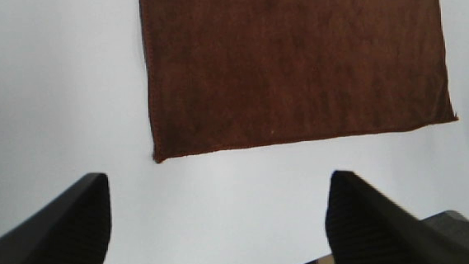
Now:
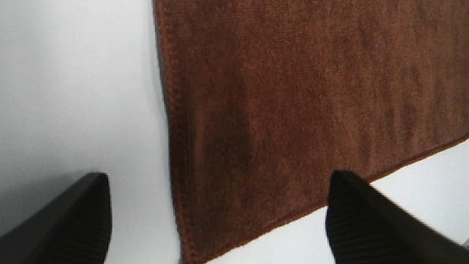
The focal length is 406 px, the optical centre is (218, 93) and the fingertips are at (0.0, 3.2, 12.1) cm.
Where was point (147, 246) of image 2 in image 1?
[133, 139]
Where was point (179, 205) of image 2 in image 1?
[152, 119]
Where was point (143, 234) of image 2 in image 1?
[131, 131]
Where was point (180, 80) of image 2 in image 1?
[154, 51]
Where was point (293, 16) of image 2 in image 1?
[234, 23]
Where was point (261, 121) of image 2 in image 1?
[210, 82]
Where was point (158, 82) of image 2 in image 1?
[142, 51]
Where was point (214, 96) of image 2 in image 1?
[176, 62]
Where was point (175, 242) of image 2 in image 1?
[150, 141]
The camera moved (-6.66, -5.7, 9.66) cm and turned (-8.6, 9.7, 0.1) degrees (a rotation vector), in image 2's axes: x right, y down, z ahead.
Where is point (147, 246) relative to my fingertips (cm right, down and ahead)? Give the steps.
In image 1: (133, 139)
Lens distortion: small
Corrected for the turn = (133, 139) rotated by (8.6, -9.7, -0.1) degrees = (59, 79)
Disparity in y = 79 - 246 = -167 px
Pixels from centre = 79 - 93 = -14 px
Depth = (focal length * move down - pixels from centre * move ahead) / disparity = (406 * (-5.7) - (-14) * 9.66) / (-167) = (-2314.2 - (-135.24)) / (-167) = -2178.96 / (-167) = 13.0 cm
Right of the camera = (x - centre x) * depth / focal length = (147 - 218) * 13.0 / 406 = -2.3 cm
Down from the camera = (y - centre y) * depth / focal length = (246 - 93) * 13.0 / 406 = 4.9 cm
From the fingertips = (right, down, depth) - fingertips = (-2.3, 4.9, 13.0) - (0.0, 3.2, 12.1) = (-2.3, 1.7, 0.9) cm
Between the fingers? no
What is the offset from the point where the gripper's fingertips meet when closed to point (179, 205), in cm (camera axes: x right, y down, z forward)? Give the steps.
In image 1: (152, 119)
Lens distortion: small
Corrected for the turn = (152, 119) rotated by (8.6, -9.7, -0.1) degrees = (78, 58)
Disparity in y = 58 - 205 = -147 px
Pixels from centre = 58 - 93 = -35 px
Depth = (focal length * move down - pixels from centre * move ahead) / disparity = (406 * (-5.7) - (-35) * 9.66) / (-147) = (-2314.2 - (-338.1)) / (-147) = -1976.1 / (-147) = 13.4 cm
Right of the camera = (x - centre x) * depth / focal length = (179 - 218) * 13.4 / 406 = -1.3 cm
Down from the camera = (y - centre y) * depth / focal length = (205 - 93) * 13.4 / 406 = 3.7 cm
From the fingertips = (right, down, depth) - fingertips = (-1.3, 3.7, 13.4) - (0.0, 3.2, 12.1) = (-1.3, 0.5, 1.3) cm
Between the fingers? maybe
